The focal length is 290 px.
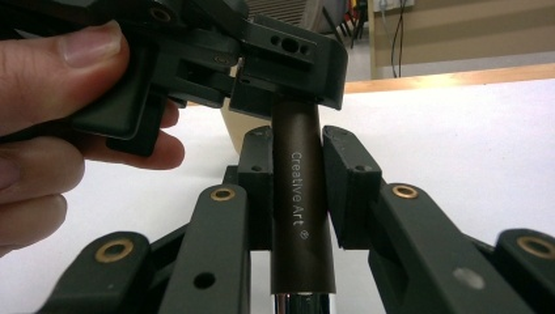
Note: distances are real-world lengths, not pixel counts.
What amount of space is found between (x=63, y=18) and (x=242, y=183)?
7.3 cm

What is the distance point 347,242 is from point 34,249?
1.049ft

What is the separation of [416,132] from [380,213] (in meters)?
0.252

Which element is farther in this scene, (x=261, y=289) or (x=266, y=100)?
(x=261, y=289)

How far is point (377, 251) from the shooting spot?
7.5cm

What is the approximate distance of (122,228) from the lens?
0.267 meters

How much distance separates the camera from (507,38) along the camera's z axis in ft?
5.265

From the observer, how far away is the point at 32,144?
0.321 ft

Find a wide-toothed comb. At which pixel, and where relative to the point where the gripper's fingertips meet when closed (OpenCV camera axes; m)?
(301,216), offset (-0.001, 0.011, -0.027)

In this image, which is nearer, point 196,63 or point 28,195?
point 28,195

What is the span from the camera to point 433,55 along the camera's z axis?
1.718 metres

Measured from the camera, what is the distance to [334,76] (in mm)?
102

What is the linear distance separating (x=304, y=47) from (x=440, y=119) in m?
0.272

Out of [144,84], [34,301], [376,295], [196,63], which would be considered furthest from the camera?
[34,301]

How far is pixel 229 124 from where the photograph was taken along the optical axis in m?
0.283

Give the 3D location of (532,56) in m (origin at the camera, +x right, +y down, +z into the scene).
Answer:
(1.471, -0.576, 1.632)

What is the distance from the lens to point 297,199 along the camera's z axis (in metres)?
0.088

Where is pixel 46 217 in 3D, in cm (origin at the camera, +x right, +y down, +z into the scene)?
(-8.7, 2.3, 10.7)
